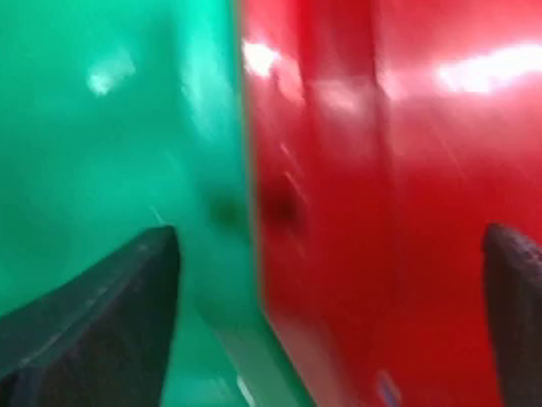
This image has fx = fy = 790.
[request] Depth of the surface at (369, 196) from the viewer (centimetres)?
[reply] 17.3 cm
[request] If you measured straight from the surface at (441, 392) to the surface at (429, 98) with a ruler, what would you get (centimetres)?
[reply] 7.5 cm
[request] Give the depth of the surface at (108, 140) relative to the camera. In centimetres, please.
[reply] 22.1 cm
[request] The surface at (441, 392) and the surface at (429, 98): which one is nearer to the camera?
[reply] the surface at (441, 392)
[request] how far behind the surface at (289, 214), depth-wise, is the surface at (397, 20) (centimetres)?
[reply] 6.8 cm
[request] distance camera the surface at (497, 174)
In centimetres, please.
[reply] 19.0 cm
